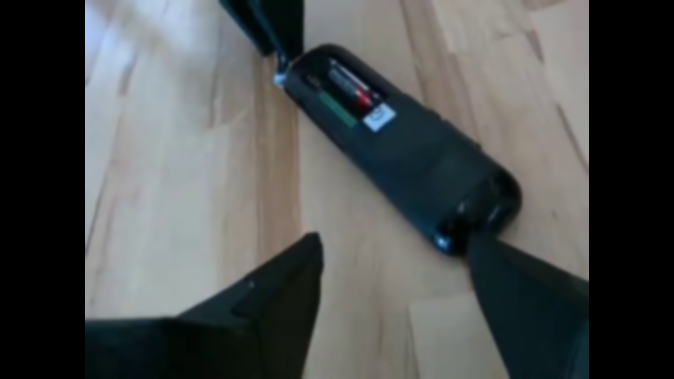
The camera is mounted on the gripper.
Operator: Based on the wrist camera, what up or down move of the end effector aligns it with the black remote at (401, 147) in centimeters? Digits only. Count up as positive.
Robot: 2.2
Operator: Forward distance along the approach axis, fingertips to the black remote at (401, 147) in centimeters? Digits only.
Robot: 4.3
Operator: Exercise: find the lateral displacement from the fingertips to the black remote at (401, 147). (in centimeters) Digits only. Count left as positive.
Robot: -0.3
